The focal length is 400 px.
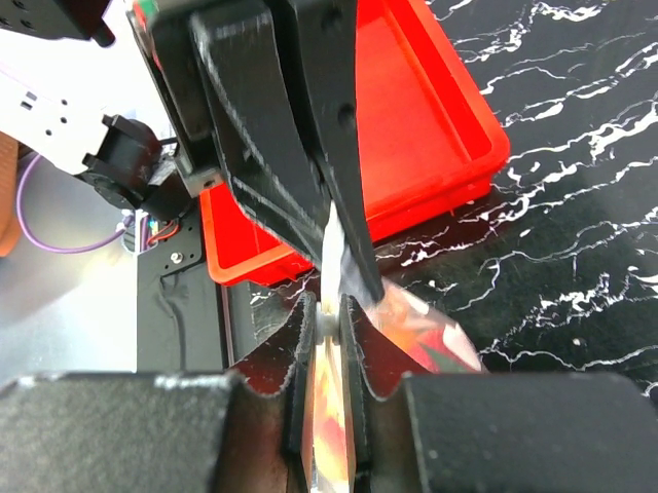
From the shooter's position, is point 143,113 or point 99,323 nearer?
point 99,323

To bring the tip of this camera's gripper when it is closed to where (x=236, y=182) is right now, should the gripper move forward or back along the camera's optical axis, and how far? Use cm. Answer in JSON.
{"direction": "forward", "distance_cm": 2.4}

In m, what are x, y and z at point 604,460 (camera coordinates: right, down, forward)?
(0.020, 0.016, 0.030)

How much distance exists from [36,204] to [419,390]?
850mm

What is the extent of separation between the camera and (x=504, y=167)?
0.394 metres

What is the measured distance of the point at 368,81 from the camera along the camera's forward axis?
0.502 m

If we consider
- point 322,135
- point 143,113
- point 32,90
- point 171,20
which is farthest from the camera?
point 143,113

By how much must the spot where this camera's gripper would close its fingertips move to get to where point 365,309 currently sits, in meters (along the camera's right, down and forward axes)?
(0.015, 0.005, 0.019)

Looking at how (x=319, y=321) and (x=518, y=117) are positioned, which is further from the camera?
(x=518, y=117)

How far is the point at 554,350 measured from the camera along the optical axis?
12.72 inches

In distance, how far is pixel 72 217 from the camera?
0.641m

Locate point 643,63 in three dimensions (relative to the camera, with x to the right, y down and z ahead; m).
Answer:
(0.295, -0.179, 0.379)

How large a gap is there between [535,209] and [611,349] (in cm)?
13.4

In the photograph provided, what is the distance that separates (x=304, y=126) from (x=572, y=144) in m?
0.338

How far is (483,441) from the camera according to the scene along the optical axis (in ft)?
0.100

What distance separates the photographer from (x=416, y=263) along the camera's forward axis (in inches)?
15.52

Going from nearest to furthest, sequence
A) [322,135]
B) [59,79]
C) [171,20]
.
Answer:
1. [171,20]
2. [322,135]
3. [59,79]

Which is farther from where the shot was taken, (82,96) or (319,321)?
(82,96)

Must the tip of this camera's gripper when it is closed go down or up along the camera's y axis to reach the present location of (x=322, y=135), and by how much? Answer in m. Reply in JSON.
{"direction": "up", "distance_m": 0.059}

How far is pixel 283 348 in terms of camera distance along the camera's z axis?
94 millimetres

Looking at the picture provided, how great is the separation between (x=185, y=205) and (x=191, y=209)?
12 mm

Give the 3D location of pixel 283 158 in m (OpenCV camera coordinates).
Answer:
(-0.017, -0.031, 0.137)

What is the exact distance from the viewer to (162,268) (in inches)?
20.19

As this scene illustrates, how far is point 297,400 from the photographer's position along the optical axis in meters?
0.074

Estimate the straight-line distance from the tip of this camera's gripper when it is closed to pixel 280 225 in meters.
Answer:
0.053

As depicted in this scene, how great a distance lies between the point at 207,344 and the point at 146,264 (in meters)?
0.158

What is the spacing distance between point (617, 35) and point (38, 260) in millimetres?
826
